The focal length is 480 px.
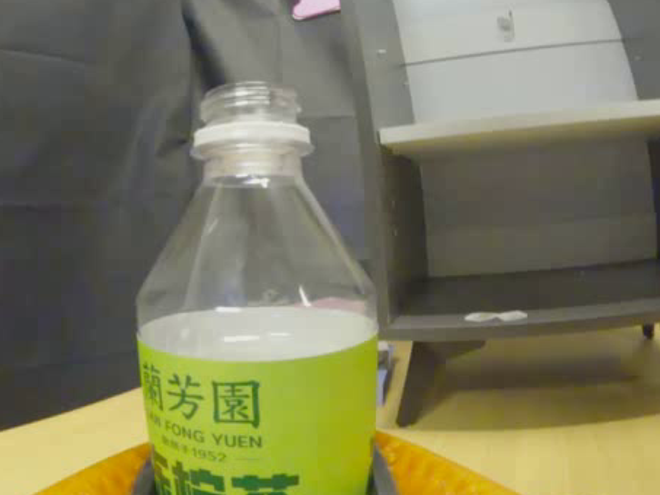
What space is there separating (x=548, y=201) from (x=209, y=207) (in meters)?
0.642

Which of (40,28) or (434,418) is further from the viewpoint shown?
(40,28)

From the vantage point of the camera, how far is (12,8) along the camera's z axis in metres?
0.747

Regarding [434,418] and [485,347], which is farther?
[485,347]

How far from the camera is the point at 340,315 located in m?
0.108

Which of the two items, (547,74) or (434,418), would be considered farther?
(547,74)

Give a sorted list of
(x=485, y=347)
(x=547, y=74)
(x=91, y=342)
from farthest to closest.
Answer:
(x=91, y=342) → (x=485, y=347) → (x=547, y=74)

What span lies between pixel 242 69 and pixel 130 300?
77.3 cm

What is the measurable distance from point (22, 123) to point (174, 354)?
0.978 metres

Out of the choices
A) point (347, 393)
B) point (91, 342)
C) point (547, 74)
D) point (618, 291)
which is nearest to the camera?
point (347, 393)

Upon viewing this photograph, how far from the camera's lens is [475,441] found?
440 millimetres

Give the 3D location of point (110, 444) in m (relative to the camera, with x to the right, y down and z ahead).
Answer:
(-0.229, 0.259, 0.436)

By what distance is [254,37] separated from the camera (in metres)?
1.209

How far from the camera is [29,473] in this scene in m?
0.338

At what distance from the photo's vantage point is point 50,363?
825 mm

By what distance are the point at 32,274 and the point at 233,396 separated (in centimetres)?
91.9

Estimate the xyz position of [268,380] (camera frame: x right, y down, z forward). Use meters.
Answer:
(-0.012, 0.032, 0.095)

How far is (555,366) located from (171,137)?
3.487 feet

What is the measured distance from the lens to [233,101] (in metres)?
0.115

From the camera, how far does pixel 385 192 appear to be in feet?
1.515

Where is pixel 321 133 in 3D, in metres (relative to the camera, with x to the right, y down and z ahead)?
(-0.016, -0.315, 1.106)

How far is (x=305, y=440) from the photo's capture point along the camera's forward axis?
3.83 inches

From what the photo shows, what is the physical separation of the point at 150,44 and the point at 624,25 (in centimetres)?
119.9
